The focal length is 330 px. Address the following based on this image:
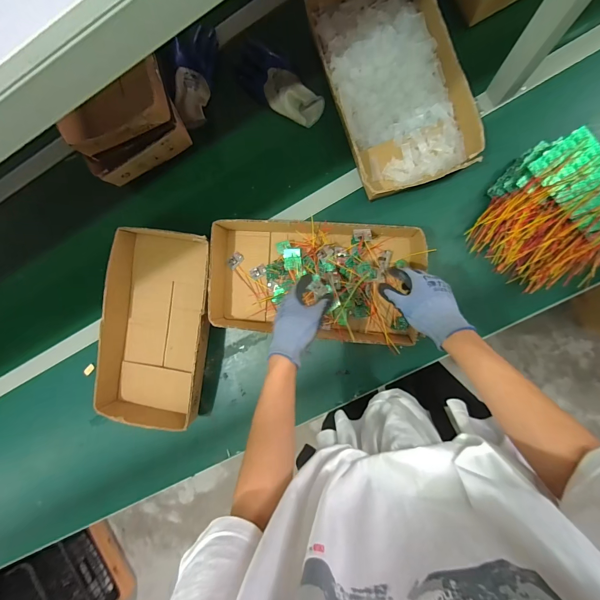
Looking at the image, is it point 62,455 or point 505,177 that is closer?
point 505,177

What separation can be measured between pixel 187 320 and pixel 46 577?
4.629 ft

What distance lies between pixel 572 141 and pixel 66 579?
2158mm

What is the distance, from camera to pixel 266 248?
0.720 metres

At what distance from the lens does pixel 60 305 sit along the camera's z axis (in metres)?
1.242

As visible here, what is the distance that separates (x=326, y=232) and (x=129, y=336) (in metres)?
0.518

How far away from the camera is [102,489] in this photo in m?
0.829

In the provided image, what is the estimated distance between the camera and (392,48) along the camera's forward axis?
644 millimetres

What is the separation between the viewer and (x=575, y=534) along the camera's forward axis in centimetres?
26.2

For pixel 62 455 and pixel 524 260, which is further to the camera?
pixel 62 455

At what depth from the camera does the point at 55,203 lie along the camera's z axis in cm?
111.8

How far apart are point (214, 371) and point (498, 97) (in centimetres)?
80.9

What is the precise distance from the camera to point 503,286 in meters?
0.658

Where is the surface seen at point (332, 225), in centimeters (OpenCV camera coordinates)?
(6.4, -14.5, 63.6)

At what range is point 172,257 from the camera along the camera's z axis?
0.737 m

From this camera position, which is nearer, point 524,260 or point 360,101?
point 524,260

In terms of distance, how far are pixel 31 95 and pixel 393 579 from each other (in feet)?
1.552

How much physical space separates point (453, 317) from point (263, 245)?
0.418 m

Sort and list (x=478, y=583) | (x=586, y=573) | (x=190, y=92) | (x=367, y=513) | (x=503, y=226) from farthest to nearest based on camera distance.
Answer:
(x=190, y=92), (x=503, y=226), (x=367, y=513), (x=478, y=583), (x=586, y=573)

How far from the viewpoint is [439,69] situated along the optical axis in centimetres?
63.2

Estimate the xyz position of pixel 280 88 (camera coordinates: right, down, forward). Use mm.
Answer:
(-42, -452, 697)

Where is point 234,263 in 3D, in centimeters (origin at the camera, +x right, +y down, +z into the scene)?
(-14.6, -8.1, 72.8)

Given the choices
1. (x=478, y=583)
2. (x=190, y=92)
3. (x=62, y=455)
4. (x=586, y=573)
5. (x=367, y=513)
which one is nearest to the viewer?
(x=586, y=573)
